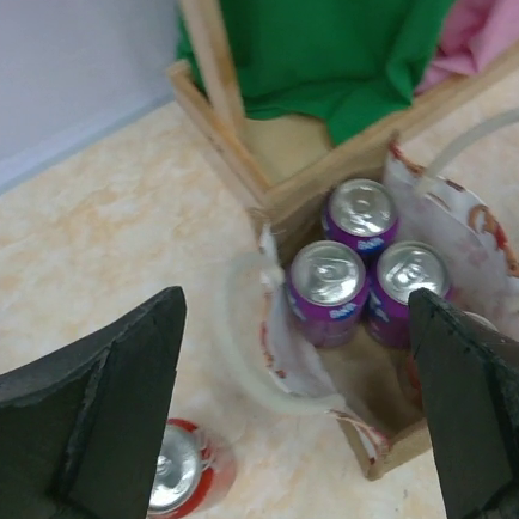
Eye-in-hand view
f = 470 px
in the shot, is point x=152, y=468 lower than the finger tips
yes
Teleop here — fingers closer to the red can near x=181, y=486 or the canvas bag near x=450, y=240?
the red can
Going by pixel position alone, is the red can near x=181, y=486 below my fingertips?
yes
